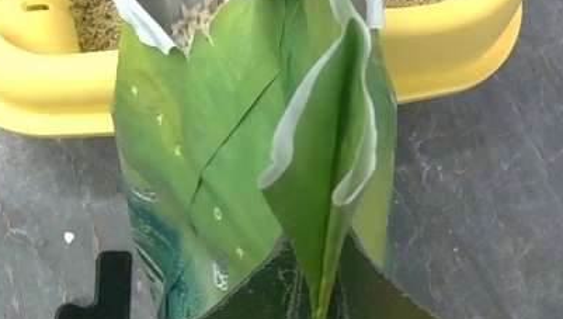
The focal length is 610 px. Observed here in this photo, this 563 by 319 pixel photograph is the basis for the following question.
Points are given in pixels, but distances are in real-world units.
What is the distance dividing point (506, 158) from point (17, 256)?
13.89 inches

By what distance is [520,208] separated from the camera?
45.0 centimetres

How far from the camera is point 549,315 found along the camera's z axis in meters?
0.44

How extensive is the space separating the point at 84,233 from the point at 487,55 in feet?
0.94

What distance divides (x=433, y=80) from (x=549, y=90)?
0.539 feet

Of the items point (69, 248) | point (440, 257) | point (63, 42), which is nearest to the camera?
point (63, 42)

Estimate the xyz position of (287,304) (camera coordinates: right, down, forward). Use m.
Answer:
(0.001, 0.021, 0.088)

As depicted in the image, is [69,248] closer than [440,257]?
Yes

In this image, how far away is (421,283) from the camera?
0.43m

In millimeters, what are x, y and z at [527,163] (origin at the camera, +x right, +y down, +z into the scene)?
(192, 3, 457)

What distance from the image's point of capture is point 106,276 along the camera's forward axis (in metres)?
0.40

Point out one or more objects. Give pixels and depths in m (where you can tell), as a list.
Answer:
- litter box [16, 70]: 0.321 m
- green bag [226, 176]

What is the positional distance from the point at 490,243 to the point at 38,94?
1.051 feet

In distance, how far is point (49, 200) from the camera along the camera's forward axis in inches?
16.21

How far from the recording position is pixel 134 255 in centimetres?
40.9

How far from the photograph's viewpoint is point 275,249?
0.11m

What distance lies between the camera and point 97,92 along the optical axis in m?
0.33

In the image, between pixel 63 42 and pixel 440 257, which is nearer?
pixel 63 42
